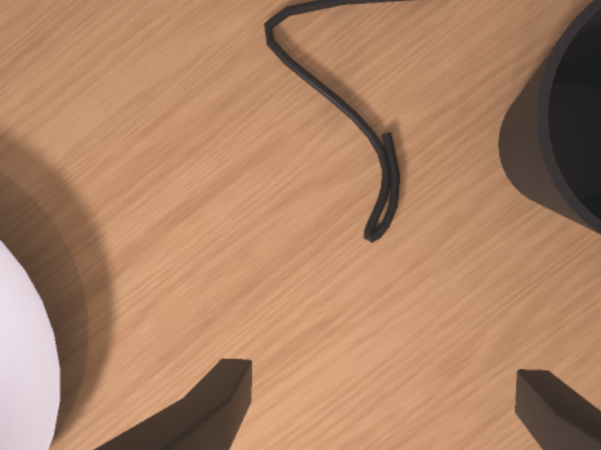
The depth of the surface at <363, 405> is 22.3 centimetres.
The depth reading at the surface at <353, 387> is 22.3 centimetres.
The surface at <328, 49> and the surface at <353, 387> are 14.3 centimetres apart.
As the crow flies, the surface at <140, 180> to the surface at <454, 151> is 13.3 centimetres.
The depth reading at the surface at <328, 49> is 21.7 centimetres.
